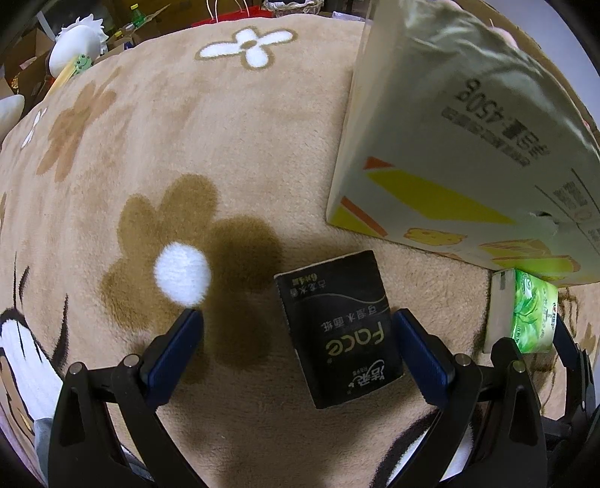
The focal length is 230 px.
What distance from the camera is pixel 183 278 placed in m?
0.113

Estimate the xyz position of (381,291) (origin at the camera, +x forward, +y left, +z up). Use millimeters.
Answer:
(95, -37, -20)

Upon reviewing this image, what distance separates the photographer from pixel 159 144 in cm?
13.0

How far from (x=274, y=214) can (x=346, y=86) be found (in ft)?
0.390

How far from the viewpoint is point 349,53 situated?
0.155 m

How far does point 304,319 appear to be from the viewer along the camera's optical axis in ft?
0.299

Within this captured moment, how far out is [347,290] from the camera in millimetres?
94

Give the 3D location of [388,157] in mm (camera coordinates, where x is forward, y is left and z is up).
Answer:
(51, -22, 21)

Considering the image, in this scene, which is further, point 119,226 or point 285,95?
point 285,95

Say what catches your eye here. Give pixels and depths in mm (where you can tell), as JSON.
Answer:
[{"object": "white plush", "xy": [76, 39]}, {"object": "black tissue pack", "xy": [339, 330], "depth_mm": 90}, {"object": "cardboard box", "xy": [461, 149], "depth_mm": 37}]

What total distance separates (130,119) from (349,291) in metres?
0.208

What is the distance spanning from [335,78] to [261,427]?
24.4 cm

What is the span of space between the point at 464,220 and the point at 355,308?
0.056 metres

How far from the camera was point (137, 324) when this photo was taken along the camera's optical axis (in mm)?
106

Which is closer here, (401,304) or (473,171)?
(473,171)

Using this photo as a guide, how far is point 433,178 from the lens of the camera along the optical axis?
5.1 cm

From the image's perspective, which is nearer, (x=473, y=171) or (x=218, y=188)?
(x=473, y=171)

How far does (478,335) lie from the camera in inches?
4.36
